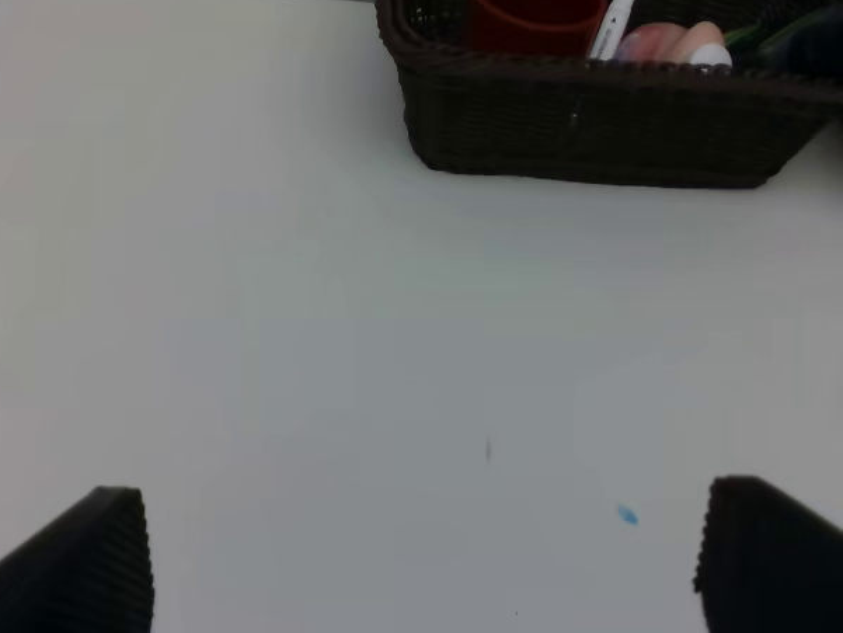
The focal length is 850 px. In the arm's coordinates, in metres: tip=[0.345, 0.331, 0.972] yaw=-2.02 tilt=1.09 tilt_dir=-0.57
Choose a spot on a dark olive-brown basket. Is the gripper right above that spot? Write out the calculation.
Dark olive-brown basket: pixel (603, 121)
Spot straight below the gripper: below the image
Offset right in the image ≈ 0.161 m
Offset up in the image ≈ 0.343 m
Image right, in the arm's axes = (cos(yaw), sin(yaw)) = (cos(-2.02), sin(-2.02)) = (-0.434, -0.901)
Image up, in the arm's axes = (-sin(yaw), cos(yaw)) = (0.901, -0.434)
Move = offset right × image right + offset up × image up = 0.161 × (-0.434, -0.901) + 0.343 × (0.901, -0.434) = (0.239, -0.294) m
New position = tip + move = (0.345, 0.331) + (0.239, -0.294) = (0.584, 0.037) m
Distance to move = √(0.239² + (-0.294)²) = 0.379 m
Lined up (within 0.02 m)? 0.379 ≥ 0.02, so no
